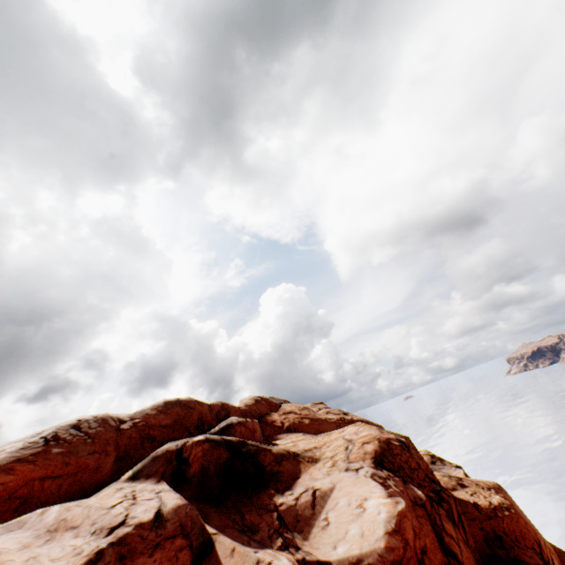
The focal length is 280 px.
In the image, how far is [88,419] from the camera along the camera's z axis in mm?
22094

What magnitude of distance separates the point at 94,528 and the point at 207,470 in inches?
272

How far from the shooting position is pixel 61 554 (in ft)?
35.5

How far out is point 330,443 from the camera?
2327 centimetres

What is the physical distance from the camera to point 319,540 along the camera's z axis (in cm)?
1410

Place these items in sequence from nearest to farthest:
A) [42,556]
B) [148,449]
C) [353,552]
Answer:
[42,556]
[353,552]
[148,449]

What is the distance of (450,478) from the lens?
27.0 m

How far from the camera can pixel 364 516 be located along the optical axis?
1412 cm

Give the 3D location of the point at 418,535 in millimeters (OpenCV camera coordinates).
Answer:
(6596, 12311, 13750)

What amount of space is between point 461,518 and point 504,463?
7413cm

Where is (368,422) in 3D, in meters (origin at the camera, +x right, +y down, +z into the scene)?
(11.77, 19.13, 38.62)

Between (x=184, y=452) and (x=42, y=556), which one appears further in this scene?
(x=184, y=452)

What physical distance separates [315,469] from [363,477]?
3.83 metres

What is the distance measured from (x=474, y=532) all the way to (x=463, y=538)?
15.1 ft

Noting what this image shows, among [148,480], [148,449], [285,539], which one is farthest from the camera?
[148,449]

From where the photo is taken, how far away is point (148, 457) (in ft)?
60.7

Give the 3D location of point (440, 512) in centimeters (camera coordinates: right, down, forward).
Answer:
(919, 1341, 1647)

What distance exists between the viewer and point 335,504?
15922 mm

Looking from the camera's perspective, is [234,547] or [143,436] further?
[143,436]

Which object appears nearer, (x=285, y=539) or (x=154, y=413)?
(x=285, y=539)

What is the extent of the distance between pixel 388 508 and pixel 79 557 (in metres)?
13.4

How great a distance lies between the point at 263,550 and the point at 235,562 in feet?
4.92

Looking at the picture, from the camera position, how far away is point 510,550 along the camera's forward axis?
63.8 feet
